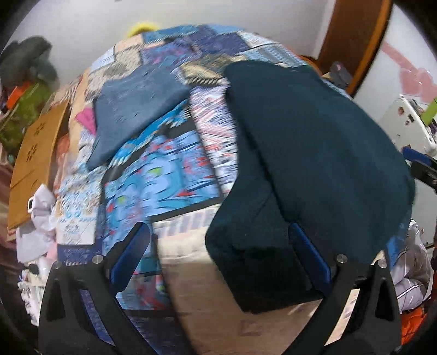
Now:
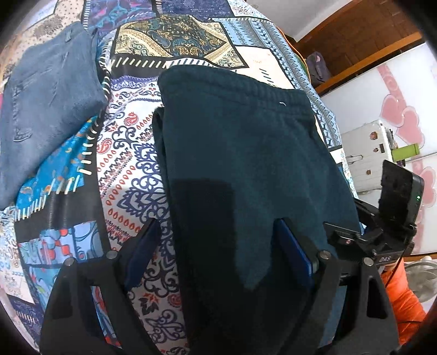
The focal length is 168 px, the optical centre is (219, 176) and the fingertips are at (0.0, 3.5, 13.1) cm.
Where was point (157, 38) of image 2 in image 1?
[210, 67]
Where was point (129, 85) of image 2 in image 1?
[201, 90]
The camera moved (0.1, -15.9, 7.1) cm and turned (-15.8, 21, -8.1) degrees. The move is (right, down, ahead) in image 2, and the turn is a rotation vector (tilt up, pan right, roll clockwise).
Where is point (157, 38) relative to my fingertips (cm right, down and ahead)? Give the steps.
Same point in image 1: (210, 67)
Lens distortion: too large to triangulate
Depth by eye ≈ 18.1 cm
Right of the camera ≈ -9.6 cm
Down from the camera ≈ -21.2 cm
From the fingertips = (right, down, depth) − fingertips = (-9.6, -21.2, 18.1) − (0.0, 3.5, 13.1) = (-9.6, -24.7, 5.0) cm
Between the fingers? no
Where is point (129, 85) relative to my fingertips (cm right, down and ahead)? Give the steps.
Same point in image 1: (201, 90)
Lens distortion: large, but it has little effect on this depth
Without the rotation = (201, 90) rotated by (15.8, -21, 8.1) degrees = (142, -4)
Parallax in y = -4 − 85 = -89 px
Pixels from centre = -4 − 176 = -180 px
Depth = (focal length × move down − pixels from centre × move ahead) ÷ parallax = (168 × (-15.9) − (-180) × 7.1) ÷ (-89) = (-2671.2 − (-1278)) ÷ (-89) = -1393.2 ÷ (-89) = 15.7 cm
Right of the camera ≈ -10.6 cm
Down from the camera ≈ -10.7 cm
From the fingertips = (right, down, depth) − fingertips = (-10.6, -10.7, 15.7) − (0.0, 3.5, 13.1) = (-10.6, -14.2, 2.6) cm
Between the fingers? no
